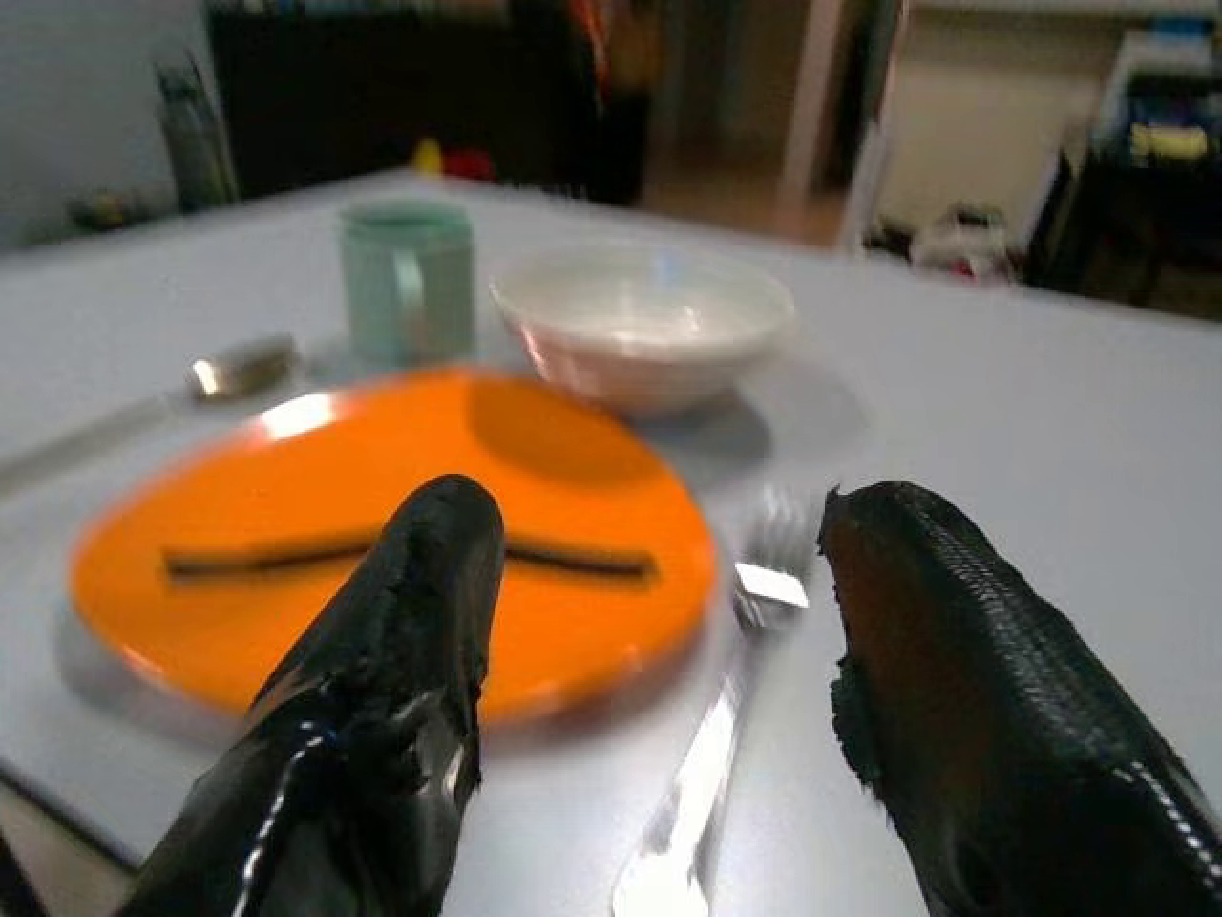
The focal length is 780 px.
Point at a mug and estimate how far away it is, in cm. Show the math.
Location: (409, 249)
Edge pixels: (344, 282), (472, 282)
Size in pixels = 472 - 344 = 128 px
Real size ≈ 7.5 cm
Distance = focal length · real size / size in pixels = 780 · 7.5 / 128 = 45.7 cm
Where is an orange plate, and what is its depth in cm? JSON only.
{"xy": [319, 467], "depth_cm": 36.5}
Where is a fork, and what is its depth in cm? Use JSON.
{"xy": [663, 879], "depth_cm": 21.5}
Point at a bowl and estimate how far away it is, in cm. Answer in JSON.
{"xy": [694, 300], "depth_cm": 47.1}
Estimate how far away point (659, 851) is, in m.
0.22
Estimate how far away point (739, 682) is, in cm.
27.5
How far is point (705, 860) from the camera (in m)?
0.22
